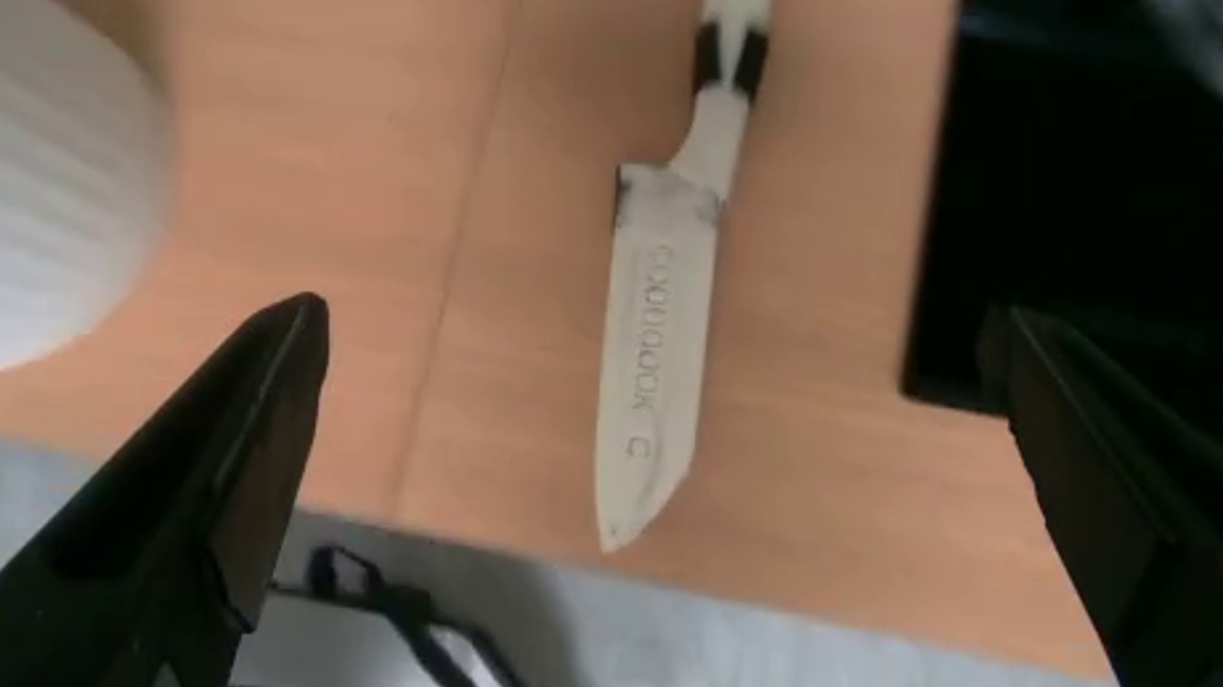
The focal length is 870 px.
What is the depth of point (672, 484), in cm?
35.1
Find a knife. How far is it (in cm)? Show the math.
Position in the image: (672, 197)
Opposite edges: (613, 225), (715, 243)
Span in pixels = sqrt((715 - 613)**2 + (243 - 225)**2) = 104 px
Real span ~ 4.5 cm
Distance = focal length * real span / span in pixels = 870 * 4.5 / 104 = 37.6 cm
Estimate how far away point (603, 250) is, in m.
0.38
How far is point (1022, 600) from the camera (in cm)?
34.4
